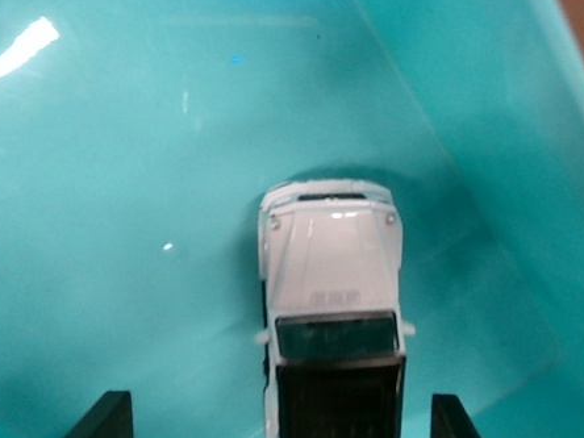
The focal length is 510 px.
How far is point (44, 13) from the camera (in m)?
0.170
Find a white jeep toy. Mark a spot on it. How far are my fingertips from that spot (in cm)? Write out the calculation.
Where the fingertips would meet: at (286, 405), depth: about 16.4 cm
White jeep toy: at (330, 232), depth: about 17.4 cm
Forward = object depth - fingertip depth = 17.4 - 16.4 = 1.0 cm
Right of the fingertips: about 1.4 cm
Down from the fingertips: about -5.6 cm
Total distance = sqrt(forward^2 + right^2 + down^2) = sqrt(1.0^2 + 1.4^2 + (-5.6)^2) = 5.9 cm
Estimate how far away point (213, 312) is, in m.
0.213
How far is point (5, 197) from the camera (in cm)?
18.7
